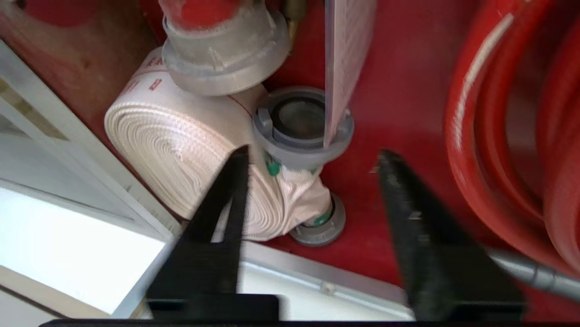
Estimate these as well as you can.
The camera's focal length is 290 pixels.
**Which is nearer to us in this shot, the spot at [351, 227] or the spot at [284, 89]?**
the spot at [284, 89]

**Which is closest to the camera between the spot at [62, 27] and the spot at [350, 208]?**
the spot at [62, 27]

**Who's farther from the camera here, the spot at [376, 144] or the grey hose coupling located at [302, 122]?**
the spot at [376, 144]

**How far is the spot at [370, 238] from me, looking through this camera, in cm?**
around 51.1 cm

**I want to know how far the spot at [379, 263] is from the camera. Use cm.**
around 48.6 cm

